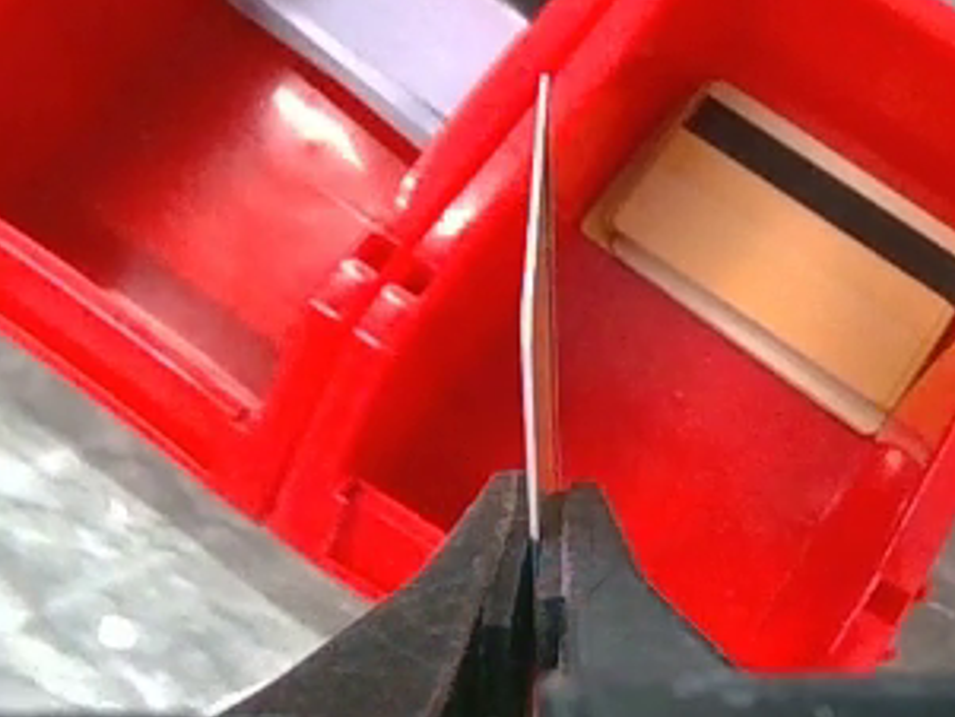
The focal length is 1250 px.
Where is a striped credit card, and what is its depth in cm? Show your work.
Position in the image: (744, 217)
Edges: (727, 339), (847, 159)
Size in pixels = sqrt((847 - 727)**2 + (339 - 159)**2) = 216 px
Real size ~ 6.0 cm
Distance = focal length * real size / size in pixels = 1250 * 6.0 / 216 = 34.7 cm
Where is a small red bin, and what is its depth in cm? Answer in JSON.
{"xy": [785, 528], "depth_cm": 32.1}
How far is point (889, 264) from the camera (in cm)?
33.5
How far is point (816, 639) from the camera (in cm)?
25.1
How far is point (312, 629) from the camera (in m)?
0.306
